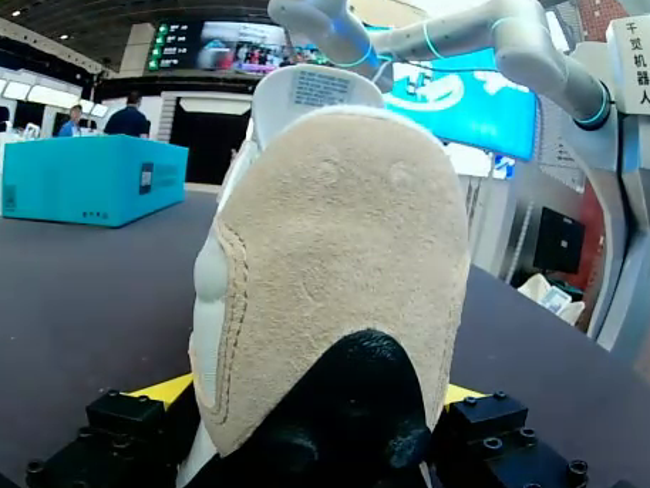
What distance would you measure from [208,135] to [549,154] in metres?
6.525

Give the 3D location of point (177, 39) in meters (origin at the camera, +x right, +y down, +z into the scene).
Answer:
(-3.411, -4.998, 5.323)

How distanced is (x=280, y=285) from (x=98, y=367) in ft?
0.445

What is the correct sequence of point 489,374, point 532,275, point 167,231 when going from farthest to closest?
point 532,275 > point 167,231 > point 489,374

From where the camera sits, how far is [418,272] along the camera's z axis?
6.5cm

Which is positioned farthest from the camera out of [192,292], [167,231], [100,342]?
[167,231]

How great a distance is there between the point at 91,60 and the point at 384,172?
365.62 inches

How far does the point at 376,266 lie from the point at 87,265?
11.73 inches

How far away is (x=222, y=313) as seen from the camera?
61 millimetres

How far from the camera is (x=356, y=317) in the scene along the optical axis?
0.060 metres

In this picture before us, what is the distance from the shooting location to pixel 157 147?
47.6 cm

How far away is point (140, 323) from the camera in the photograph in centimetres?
16.8

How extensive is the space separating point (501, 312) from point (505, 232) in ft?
5.715

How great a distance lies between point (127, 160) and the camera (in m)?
0.371

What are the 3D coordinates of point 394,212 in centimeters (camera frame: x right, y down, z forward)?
(1.5, -0.7, 6.4)

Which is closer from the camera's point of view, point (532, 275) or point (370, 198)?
point (370, 198)

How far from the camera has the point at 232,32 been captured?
5.527m

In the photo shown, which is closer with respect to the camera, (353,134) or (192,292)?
(353,134)

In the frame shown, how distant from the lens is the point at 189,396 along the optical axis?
8.2 centimetres

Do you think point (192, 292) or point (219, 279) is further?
point (192, 292)

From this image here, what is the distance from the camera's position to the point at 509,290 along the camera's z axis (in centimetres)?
41.9

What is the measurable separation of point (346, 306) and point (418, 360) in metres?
0.022

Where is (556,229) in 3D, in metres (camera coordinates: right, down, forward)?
(1.459, -0.119, 1.480)
